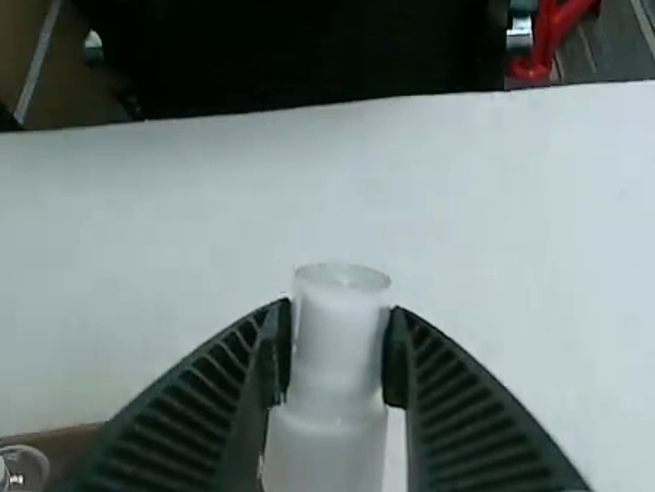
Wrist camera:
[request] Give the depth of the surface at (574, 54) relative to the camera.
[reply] around 157.0 centimetres
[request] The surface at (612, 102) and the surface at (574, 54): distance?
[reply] around 120.7 centimetres
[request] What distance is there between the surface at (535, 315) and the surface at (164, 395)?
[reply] around 34.2 centimetres
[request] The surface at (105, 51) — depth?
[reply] around 74.5 centimetres
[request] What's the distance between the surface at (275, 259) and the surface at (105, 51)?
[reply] around 42.5 centimetres
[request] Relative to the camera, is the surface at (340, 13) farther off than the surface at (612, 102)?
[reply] yes
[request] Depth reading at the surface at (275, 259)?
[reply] around 45.7 centimetres
